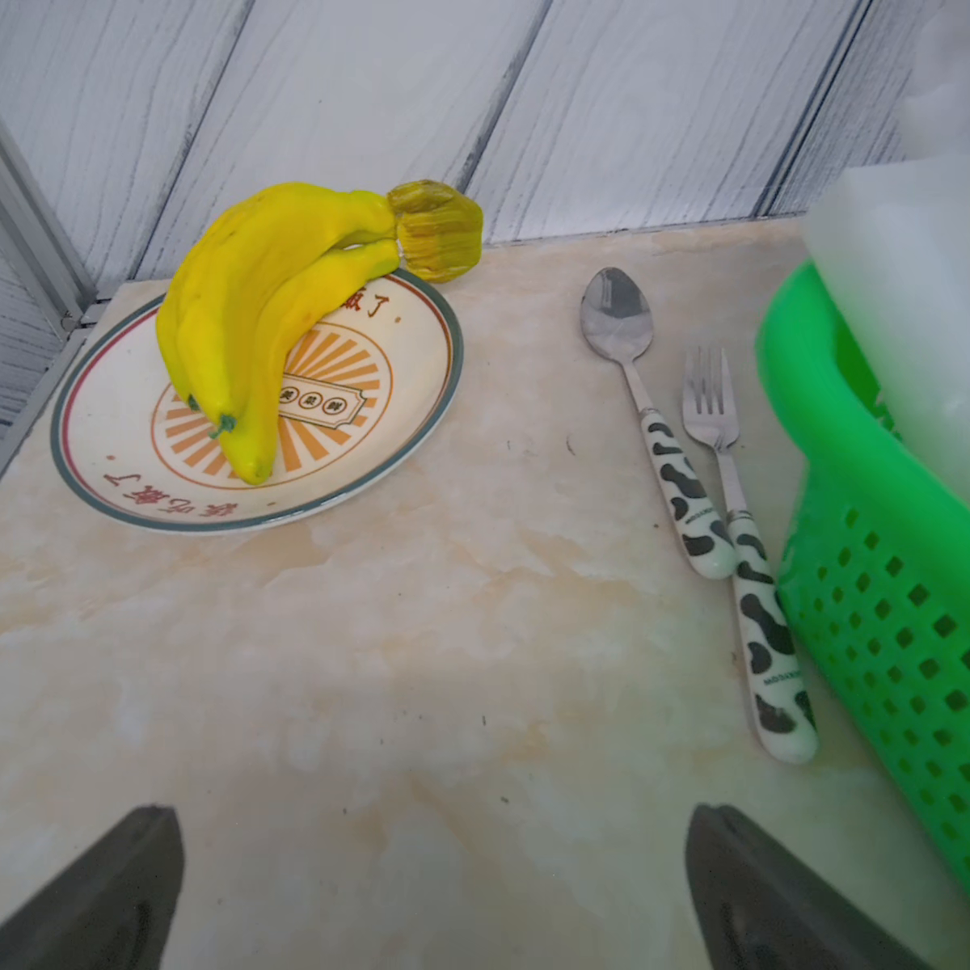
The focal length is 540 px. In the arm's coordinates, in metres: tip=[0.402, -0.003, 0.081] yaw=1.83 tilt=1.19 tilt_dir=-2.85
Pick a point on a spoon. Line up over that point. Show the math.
Spoon: at (617, 320)
Spot straight below the gripper: (438, 892)
Gap right in the picture ≈ 0.098 m
Gap up in the picture ≈ 0.223 m
Picture right, in the arm's axes = (cos(yaw), sin(yaw)) = (cos(1.83), sin(1.83)) = (-0.256, 0.967)
Picture up, in the arm's axes = (-sin(yaw), cos(yaw)) = (-0.967, -0.256)
Move = gap right * picture right + gap up * picture up = 0.098 * (-0.256, 0.967) + 0.223 * (-0.967, -0.256) = (-0.241, 0.038) m
Target = tip + move = (0.402, -0.003) + (-0.241, 0.038) = (0.161, 0.035) m
Distance to move = sqrt((-0.241)^2 + 0.038^2) = 0.244 m
Already lined up (within 0.02 m)? 0.244 >= 0.02, so no
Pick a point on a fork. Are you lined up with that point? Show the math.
Fork: at (714, 421)
Spot straight below the gripper: (438, 892)
Gap right in the picture ≈ 0.125 m
Gap up in the picture ≈ 0.159 m
Picture right, in the arm's axes = (cos(yaw), sin(yaw)) = (cos(1.83), sin(1.83)) = (-0.256, 0.967)
Picture up, in the arm's axes = (-sin(yaw), cos(yaw)) = (-0.967, -0.256)
Move = gap right * picture right + gap up * picture up = 0.125 * (-0.256, 0.967) + 0.159 * (-0.967, -0.256) = (-0.186, 0.080) m
Target = tip + move = (0.402, -0.003) + (-0.186, 0.080) = (0.216, 0.077) m
Distance to move = sqrt((-0.186)^2 + 0.080^2) = 0.202 m
Lined up (within 0.02 m)? 0.202 >= 0.02, so no
